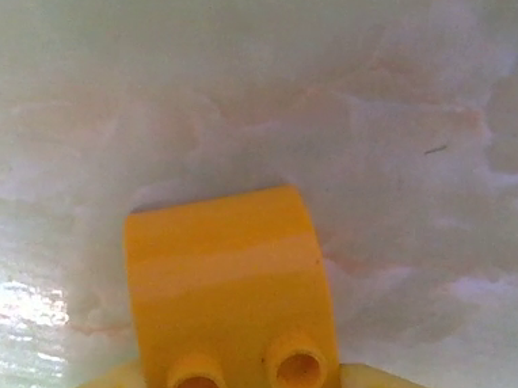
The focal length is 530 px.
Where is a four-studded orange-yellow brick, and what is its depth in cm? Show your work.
Location: (231, 304)
Opposite edges: (144, 369), (333, 335)
Size in pixels = √((333 - 144)² + (369 - 335)²) = 192 px
Real size ≈ 3.0 cm
Depth = focal length × real size / size in pixels = 530 × 3.0 / 192 = 8.3 cm
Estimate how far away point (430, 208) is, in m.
0.104
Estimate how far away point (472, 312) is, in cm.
11.1
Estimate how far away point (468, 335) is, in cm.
11.2
